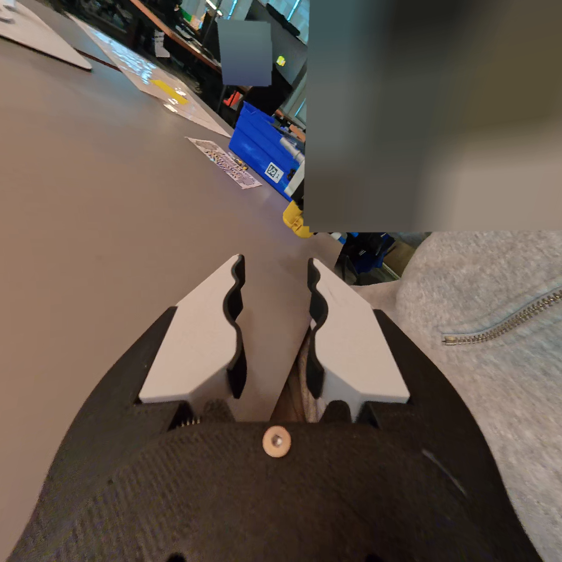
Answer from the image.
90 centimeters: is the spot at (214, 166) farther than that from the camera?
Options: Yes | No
No
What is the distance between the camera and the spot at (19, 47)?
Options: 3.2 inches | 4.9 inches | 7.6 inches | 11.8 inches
11.8 inches
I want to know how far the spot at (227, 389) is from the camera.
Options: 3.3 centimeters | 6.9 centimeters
6.9 centimeters
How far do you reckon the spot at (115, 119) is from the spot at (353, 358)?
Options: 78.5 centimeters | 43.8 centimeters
43.8 centimeters
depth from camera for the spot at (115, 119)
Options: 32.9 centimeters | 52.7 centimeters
32.9 centimeters
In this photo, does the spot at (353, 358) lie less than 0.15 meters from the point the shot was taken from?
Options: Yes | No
Yes
